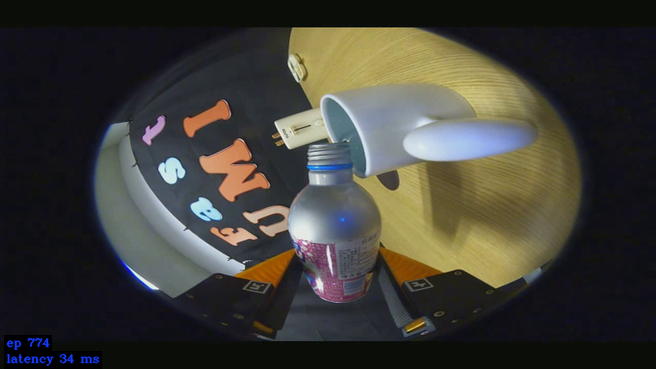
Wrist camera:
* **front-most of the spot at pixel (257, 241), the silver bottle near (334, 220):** the silver bottle near (334, 220)
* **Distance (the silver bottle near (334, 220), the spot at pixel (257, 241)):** 137.2 cm
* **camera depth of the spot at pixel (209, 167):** 74.5 cm
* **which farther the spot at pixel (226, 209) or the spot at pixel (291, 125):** the spot at pixel (226, 209)
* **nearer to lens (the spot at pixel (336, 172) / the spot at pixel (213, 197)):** the spot at pixel (336, 172)
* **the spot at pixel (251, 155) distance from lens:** 80.3 cm
